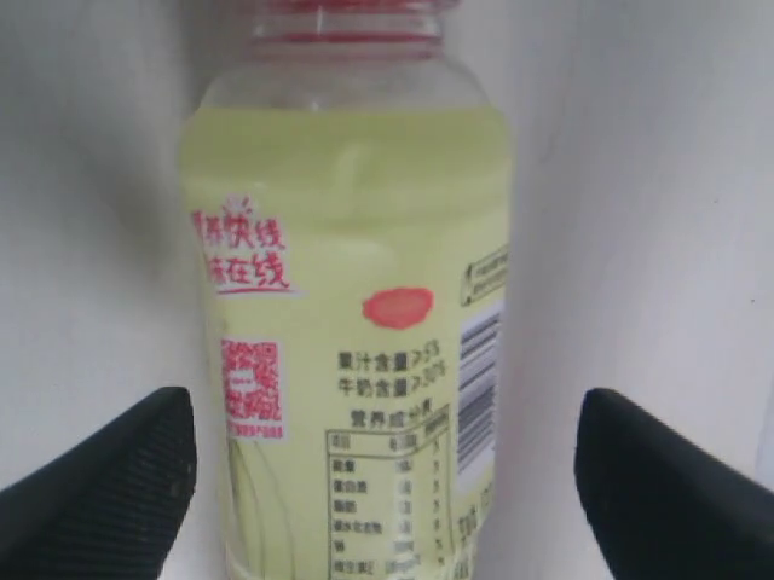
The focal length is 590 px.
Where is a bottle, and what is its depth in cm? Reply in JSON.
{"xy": [351, 337], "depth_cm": 9.7}
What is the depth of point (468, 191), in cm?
9.8
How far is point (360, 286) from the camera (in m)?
0.094
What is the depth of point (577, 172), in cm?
18.9
